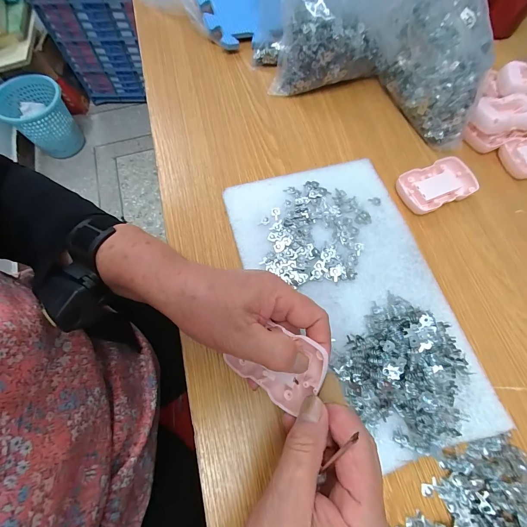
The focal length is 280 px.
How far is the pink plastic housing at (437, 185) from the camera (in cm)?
32.9
